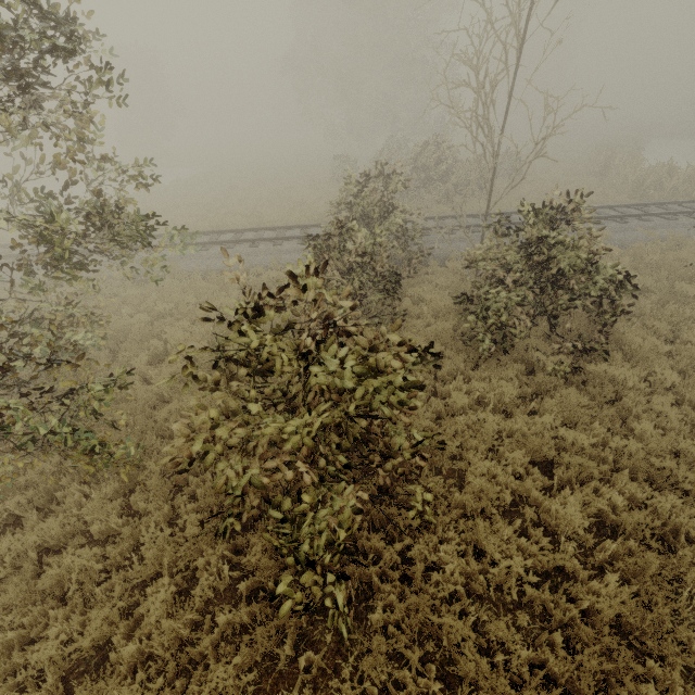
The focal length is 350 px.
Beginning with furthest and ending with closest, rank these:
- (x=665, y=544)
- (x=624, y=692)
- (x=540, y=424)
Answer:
(x=540, y=424)
(x=665, y=544)
(x=624, y=692)

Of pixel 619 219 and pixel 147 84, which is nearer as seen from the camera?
pixel 619 219

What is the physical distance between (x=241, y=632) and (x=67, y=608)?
7.45 feet

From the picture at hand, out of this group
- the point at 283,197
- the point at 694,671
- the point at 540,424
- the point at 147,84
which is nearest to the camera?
the point at 694,671

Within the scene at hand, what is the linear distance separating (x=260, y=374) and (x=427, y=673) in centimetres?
395

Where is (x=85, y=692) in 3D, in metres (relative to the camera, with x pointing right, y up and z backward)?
(-2.73, -3.59, -3.62)

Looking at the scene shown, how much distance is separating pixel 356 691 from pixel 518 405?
18.2 feet

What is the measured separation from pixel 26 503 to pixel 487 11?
13.6 metres

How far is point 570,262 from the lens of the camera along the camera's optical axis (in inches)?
253

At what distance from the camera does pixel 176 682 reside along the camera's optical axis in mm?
3711

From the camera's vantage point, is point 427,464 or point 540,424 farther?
point 540,424

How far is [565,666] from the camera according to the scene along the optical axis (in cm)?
377

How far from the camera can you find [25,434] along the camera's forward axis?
12.6 ft

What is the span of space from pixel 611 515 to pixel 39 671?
7735mm

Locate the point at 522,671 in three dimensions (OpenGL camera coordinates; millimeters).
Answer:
(1805, -3336, -3576)

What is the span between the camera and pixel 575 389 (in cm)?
759

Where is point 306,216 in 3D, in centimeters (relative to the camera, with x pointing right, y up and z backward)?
(-203, 651, -1728)

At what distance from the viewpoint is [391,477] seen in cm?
573

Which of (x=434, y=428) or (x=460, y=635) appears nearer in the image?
(x=460, y=635)

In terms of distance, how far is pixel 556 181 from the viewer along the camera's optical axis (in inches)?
895

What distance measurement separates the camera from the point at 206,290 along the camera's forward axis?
38.8 feet

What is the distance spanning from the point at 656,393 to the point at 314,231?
12989 millimetres
